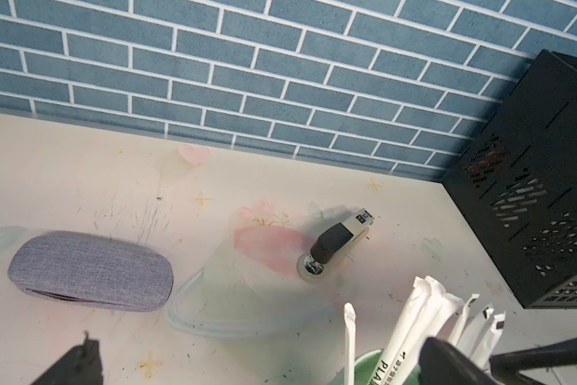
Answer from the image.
[request] Is the grey case @ [72, 267] leftward or rightward of the gripper?
[reply] left
[request] What is the depth gap between the gripper fingertips and the grey case @ [72, 267], along the approach direction only? Roughly is fine.
[reply] approximately 0.20 meters
